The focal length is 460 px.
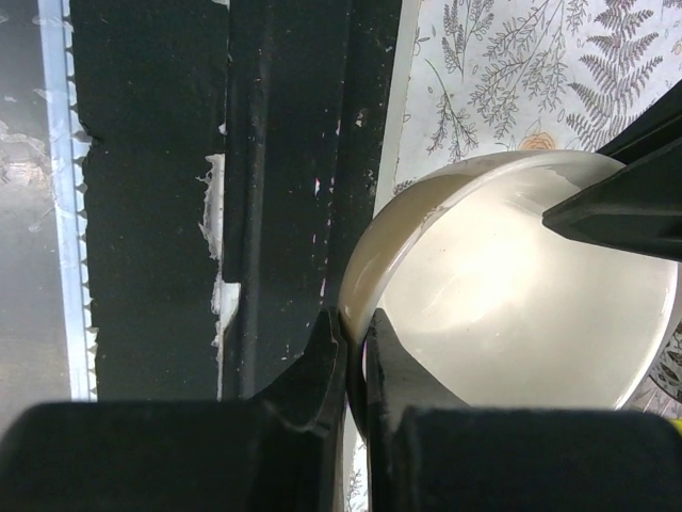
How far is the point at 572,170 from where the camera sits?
5.09 inches

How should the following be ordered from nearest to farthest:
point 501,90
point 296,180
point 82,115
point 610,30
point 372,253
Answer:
1. point 372,253
2. point 82,115
3. point 296,180
4. point 501,90
5. point 610,30

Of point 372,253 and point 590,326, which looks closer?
point 372,253

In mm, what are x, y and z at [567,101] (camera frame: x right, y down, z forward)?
(154, -105, 307)

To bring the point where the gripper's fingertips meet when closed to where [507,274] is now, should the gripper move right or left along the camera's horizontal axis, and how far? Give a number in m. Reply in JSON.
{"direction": "right", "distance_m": 0.062}

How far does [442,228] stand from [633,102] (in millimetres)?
267

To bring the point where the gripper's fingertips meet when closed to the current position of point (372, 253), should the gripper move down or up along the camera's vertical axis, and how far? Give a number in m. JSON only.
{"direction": "up", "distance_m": 0.021}

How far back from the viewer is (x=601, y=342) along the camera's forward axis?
169mm

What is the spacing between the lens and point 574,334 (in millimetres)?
175

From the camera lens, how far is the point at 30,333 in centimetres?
20.6

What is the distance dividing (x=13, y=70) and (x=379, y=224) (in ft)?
0.500

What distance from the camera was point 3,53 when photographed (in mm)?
174

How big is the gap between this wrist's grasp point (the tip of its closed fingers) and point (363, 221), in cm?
12.6

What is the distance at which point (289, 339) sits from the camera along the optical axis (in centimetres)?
26.7

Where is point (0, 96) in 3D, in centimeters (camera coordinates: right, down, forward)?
(-12.7, -6.0, 17.7)

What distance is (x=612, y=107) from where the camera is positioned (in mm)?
328

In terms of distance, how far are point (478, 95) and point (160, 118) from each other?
0.592 feet

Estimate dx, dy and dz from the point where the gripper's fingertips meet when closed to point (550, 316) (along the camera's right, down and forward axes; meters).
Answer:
(0.079, 0.004, 0.032)

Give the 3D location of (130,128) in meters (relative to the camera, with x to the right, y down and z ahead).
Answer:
(-0.089, -0.054, 0.198)

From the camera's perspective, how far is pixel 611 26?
0.304 metres

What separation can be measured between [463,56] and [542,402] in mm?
192

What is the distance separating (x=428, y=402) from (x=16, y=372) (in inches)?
8.21

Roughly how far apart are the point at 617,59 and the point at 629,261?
9.11 inches

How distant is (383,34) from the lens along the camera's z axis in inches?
9.40

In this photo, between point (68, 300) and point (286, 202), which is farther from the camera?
point (286, 202)

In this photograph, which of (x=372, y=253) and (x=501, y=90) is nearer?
(x=372, y=253)

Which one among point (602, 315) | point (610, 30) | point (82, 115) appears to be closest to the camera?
point (602, 315)
